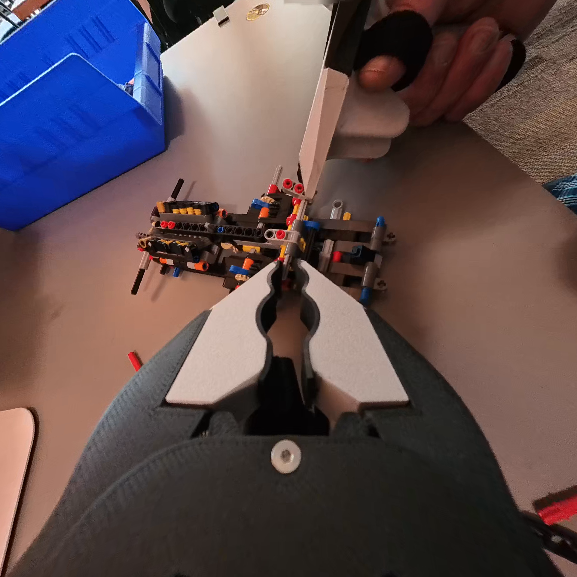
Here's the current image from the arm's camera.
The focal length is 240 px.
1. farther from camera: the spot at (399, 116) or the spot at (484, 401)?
the spot at (399, 116)
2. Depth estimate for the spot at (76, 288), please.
approximately 25.9 cm
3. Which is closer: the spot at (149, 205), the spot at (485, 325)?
the spot at (485, 325)
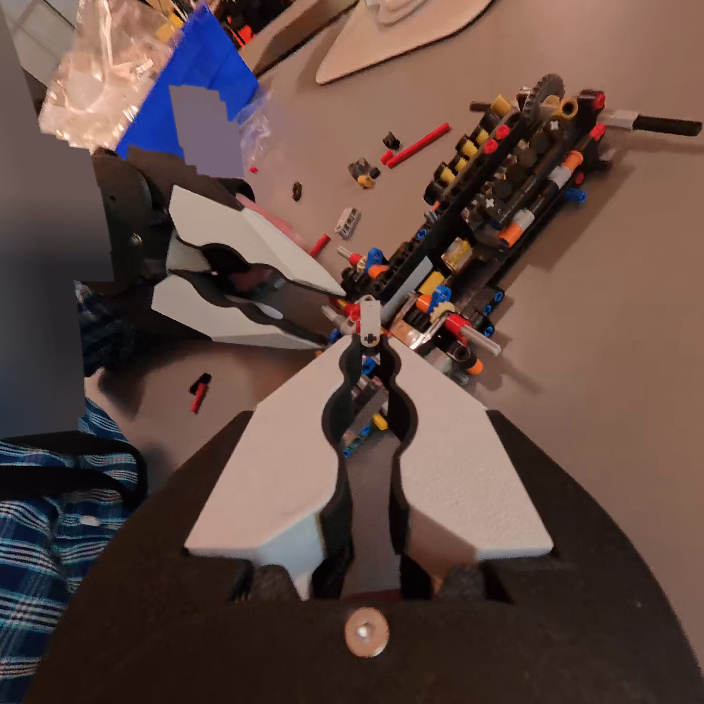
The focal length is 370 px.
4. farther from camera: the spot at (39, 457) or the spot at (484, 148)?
the spot at (39, 457)
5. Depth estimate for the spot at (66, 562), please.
approximately 19.5 cm
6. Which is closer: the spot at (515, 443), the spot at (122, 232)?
the spot at (515, 443)
